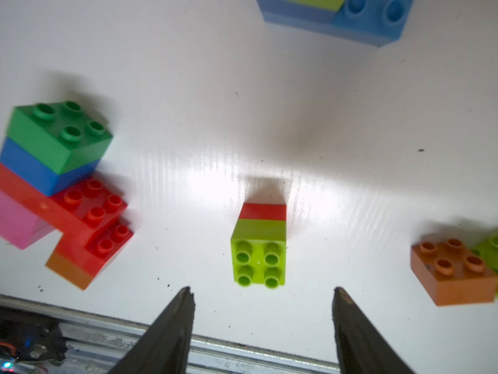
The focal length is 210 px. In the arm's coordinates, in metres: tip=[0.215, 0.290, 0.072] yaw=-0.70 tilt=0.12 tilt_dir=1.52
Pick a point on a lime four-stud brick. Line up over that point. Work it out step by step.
Lime four-stud brick: at (259, 255)
Where the gripper would land: (266, 260)
Offset right in the image ≈ -0.004 m
Offset up in the image ≈ 0.002 m
Image right, in the arm's axes = (cos(yaw), sin(yaw)) = (cos(-0.70), sin(-0.70)) = (0.765, -0.644)
Image up, in the arm's axes = (-sin(yaw), cos(yaw)) = (0.644, 0.765)
Move = offset right × image right + offset up × image up = -0.004 × (0.765, -0.644) + 0.002 × (0.644, 0.765) = (-0.002, 0.004) m
New position = tip + move = (0.215, 0.290) + (-0.002, 0.004) = (0.213, 0.294) m
Distance to move = √((-0.002)² + 0.004²) = 0.004 m
Lined up before the move (within 0.02 m)? 0.004 < 0.02, so yes
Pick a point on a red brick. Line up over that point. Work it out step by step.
Red brick: at (262, 211)
Where the gripper would land: (266, 260)
Offset right in the image ≈ -0.004 m
Offset up in the image ≈ 0.015 m
Image right, in the arm's axes = (cos(yaw), sin(yaw)) = (cos(-0.70), sin(-0.70)) = (0.765, -0.644)
Image up, in the arm's axes = (-sin(yaw), cos(yaw)) = (0.644, 0.765)
Move = offset right × image right + offset up × image up = -0.004 × (0.765, -0.644) + 0.015 × (0.644, 0.765) = (0.007, 0.014) m
New position = tip + move = (0.215, 0.290) + (0.007, 0.014) = (0.222, 0.304) m
Distance to move = √(0.007² + 0.014²) = 0.016 m
Lined up before the move (within 0.02 m)? 0.016 < 0.02, so yes
